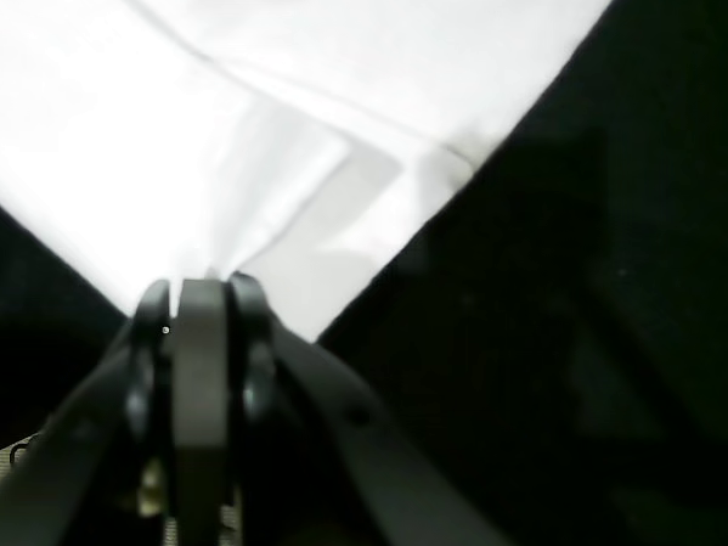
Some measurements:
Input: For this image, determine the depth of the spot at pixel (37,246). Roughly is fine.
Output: 20 centimetres
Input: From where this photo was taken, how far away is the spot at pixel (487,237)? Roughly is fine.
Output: 20 centimetres
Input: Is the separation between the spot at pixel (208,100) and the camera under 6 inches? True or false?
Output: False
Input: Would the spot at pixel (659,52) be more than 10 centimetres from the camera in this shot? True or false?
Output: True
